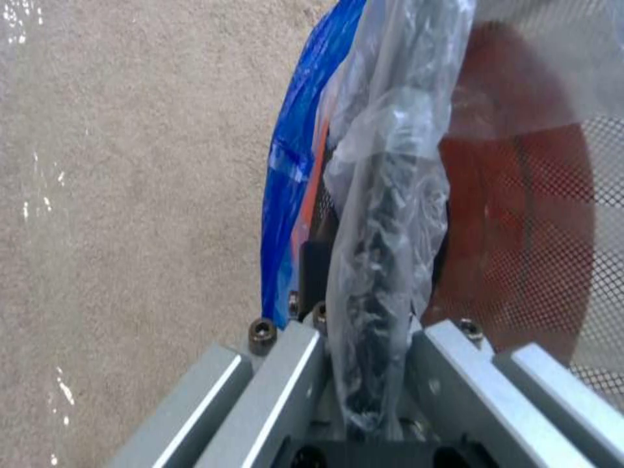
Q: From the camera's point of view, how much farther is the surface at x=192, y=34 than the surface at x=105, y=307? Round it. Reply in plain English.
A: The distance from the camera to the surface at x=192, y=34 minus the distance to the surface at x=105, y=307 comes out to 8 cm.
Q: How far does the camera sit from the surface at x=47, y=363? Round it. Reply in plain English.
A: From the lens, the surface at x=47, y=363 is about 35 cm away.
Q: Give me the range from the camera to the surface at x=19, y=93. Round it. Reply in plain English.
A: The surface at x=19, y=93 sits 37 cm from the camera.
